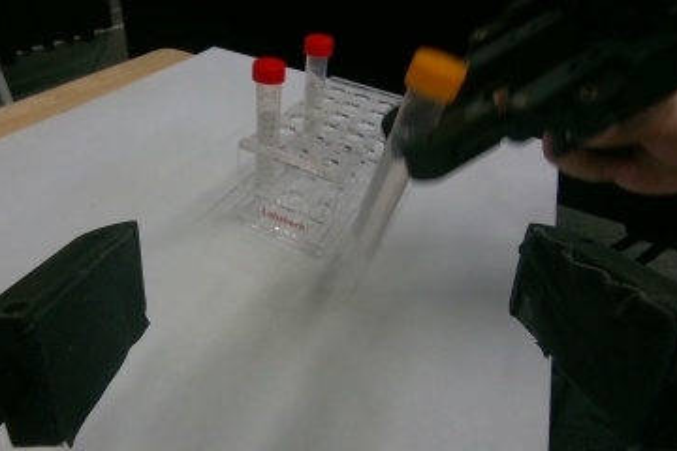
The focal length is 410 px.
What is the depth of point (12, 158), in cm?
37.0
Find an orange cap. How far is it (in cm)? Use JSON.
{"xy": [435, 76], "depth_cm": 15.1}
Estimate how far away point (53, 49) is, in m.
2.12
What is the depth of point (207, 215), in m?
0.34
